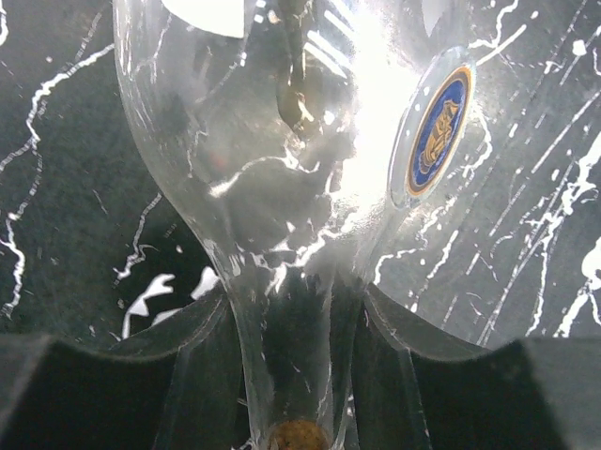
* **lens-to-surface at column 563, row 113 distance:** 16.6 cm.
* **distance between the surface at column 563, row 113 and the surface at column 88, row 66:** 20.2 cm.
* **the surface at column 443, row 248 camera distance:** 16.5 cm.
* **sensor-to-surface at column 6, row 295 distance:** 14.1 cm.
* **distant one of the surface at column 88, row 66, the surface at column 391, row 423:** The surface at column 88, row 66.
* **nearest to cam (the surface at column 557, row 331|the surface at column 165, row 293):** The surface at column 165, row 293.
